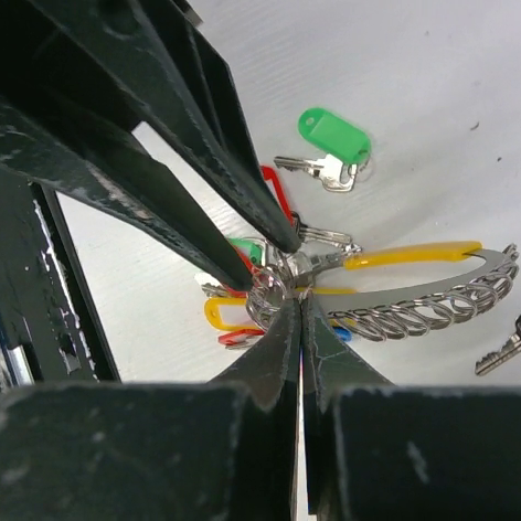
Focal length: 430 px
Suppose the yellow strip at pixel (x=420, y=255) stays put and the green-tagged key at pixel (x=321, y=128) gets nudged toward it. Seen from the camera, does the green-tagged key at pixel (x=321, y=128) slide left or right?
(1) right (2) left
1
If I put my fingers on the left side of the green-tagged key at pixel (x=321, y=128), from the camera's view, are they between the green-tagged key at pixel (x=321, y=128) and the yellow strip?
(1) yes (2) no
2
